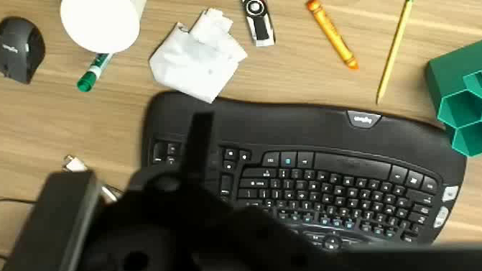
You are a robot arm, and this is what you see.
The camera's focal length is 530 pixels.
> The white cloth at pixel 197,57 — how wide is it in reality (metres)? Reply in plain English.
The white cloth at pixel 197,57 measures 0.103m across.
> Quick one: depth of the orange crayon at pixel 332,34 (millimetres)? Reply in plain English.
From the lens, the orange crayon at pixel 332,34 is about 678mm away.
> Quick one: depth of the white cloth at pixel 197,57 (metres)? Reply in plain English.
The z-distance from the camera to the white cloth at pixel 197,57 is 0.716m.
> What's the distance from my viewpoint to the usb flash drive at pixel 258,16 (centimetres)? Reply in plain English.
The estimated depth of the usb flash drive at pixel 258,16 from the camera is 67.8cm.
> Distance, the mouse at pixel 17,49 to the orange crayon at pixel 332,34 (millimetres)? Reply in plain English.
The distance separating the mouse at pixel 17,49 and the orange crayon at pixel 332,34 is roughly 420mm.
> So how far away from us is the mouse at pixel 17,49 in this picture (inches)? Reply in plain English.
The camera is separated from the mouse at pixel 17,49 by 27.8in.
